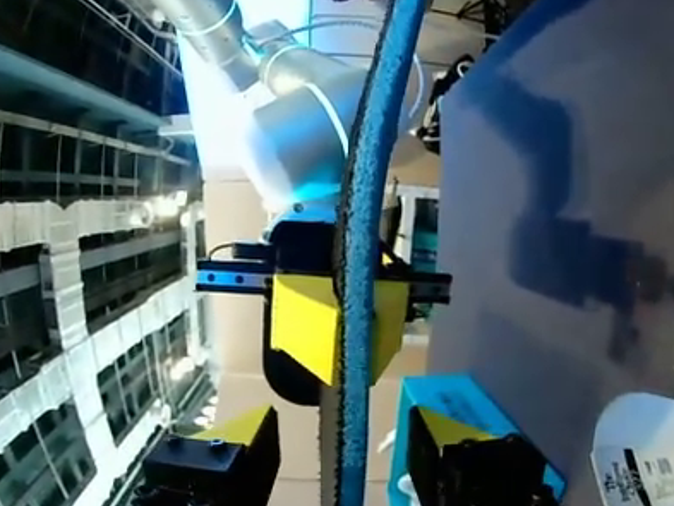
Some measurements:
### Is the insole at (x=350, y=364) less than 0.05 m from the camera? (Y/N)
N

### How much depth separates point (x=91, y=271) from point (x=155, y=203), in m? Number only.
1.46

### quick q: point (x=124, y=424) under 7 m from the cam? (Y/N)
Y

